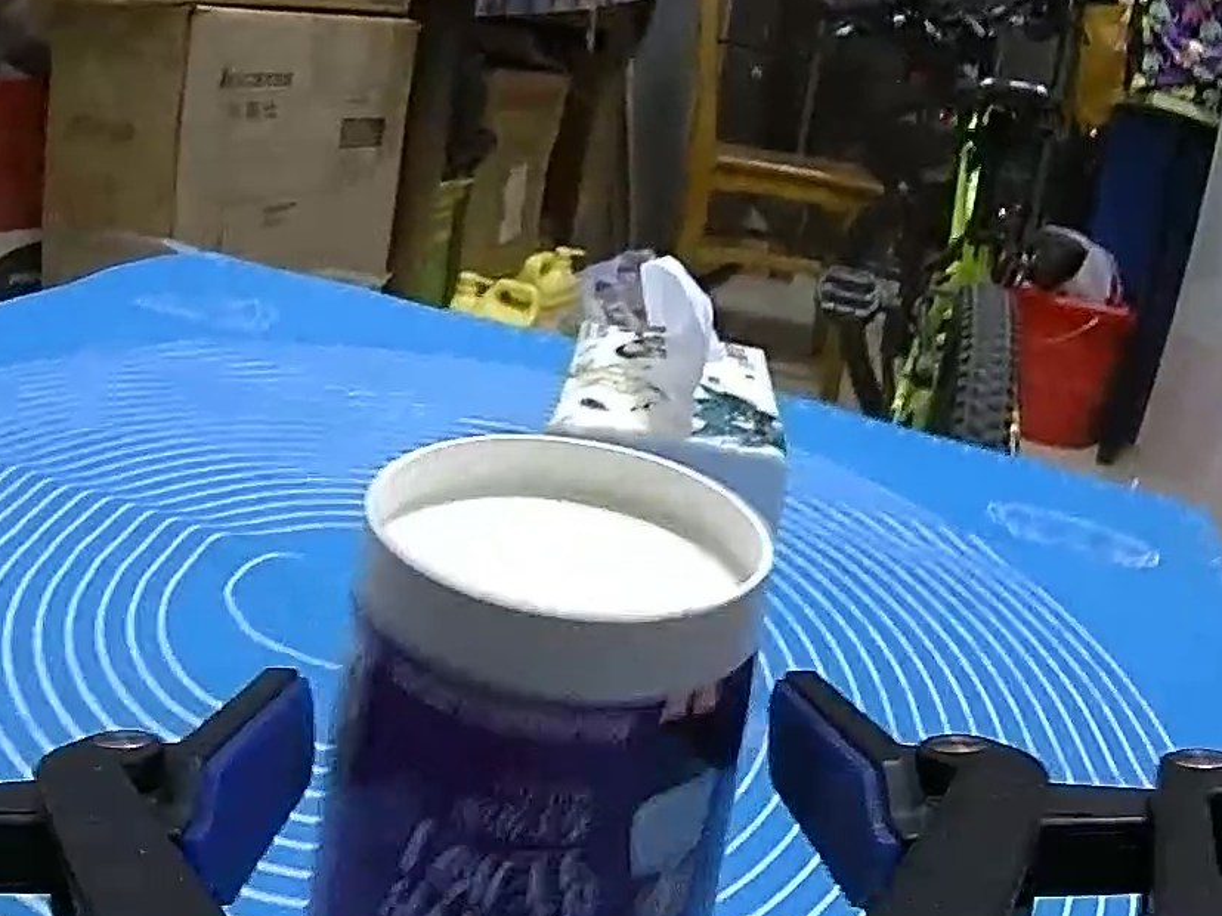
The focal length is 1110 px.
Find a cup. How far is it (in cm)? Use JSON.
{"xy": [557, 603], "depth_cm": 13.0}
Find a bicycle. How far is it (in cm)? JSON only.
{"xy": [927, 163], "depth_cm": 149.9}
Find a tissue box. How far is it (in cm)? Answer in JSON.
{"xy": [606, 396], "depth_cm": 41.8}
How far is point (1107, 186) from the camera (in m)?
2.119
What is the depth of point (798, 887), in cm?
25.7
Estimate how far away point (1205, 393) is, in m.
1.477
